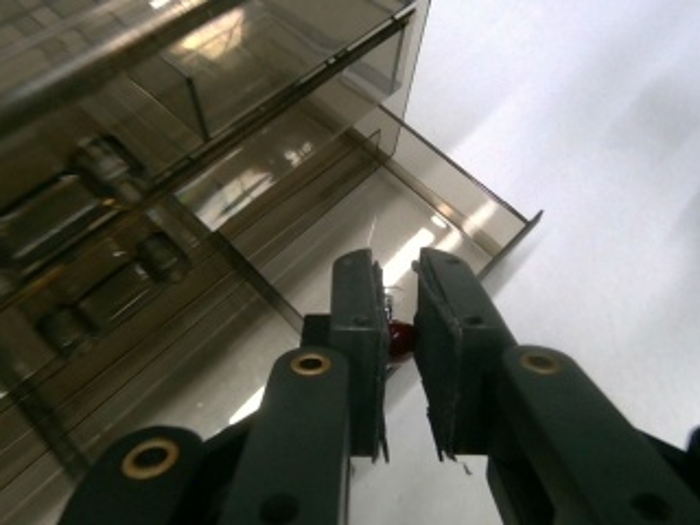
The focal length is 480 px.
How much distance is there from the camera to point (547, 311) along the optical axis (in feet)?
0.57

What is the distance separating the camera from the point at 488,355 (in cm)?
7.3

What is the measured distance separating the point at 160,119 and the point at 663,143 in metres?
0.22

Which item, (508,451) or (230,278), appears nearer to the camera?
(508,451)

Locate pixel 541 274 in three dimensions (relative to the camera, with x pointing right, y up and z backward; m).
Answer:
(0.073, -0.005, -0.182)

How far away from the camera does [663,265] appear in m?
0.19

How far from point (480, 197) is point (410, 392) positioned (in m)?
0.07

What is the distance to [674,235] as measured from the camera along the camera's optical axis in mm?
195

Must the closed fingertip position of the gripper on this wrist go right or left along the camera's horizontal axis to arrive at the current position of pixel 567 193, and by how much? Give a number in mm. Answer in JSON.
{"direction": "right", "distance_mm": 83}

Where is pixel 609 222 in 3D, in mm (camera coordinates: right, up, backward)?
(107, 17, -195)

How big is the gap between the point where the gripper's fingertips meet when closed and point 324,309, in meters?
0.06

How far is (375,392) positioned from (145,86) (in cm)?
6.7

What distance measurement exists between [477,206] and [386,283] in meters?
0.04

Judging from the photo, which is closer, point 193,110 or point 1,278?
point 1,278

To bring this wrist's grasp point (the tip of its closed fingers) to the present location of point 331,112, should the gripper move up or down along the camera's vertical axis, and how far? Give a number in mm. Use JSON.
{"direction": "up", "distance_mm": 52}

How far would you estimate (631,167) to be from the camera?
210mm

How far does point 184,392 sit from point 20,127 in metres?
0.10

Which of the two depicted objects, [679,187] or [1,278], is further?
[679,187]

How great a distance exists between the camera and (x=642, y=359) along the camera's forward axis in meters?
0.17

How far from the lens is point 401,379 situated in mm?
158

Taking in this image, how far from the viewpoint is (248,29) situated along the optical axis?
97mm

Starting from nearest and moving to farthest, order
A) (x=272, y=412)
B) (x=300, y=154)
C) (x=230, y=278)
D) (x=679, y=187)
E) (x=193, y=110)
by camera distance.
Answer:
(x=272, y=412) < (x=193, y=110) < (x=300, y=154) < (x=230, y=278) < (x=679, y=187)

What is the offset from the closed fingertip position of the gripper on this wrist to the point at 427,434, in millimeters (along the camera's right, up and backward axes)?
(16, -47, -38)

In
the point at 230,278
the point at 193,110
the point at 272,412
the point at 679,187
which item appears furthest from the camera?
the point at 679,187

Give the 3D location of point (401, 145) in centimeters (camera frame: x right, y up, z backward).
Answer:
(1.9, 4.3, -17.7)

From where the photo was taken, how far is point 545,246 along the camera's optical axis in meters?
0.19
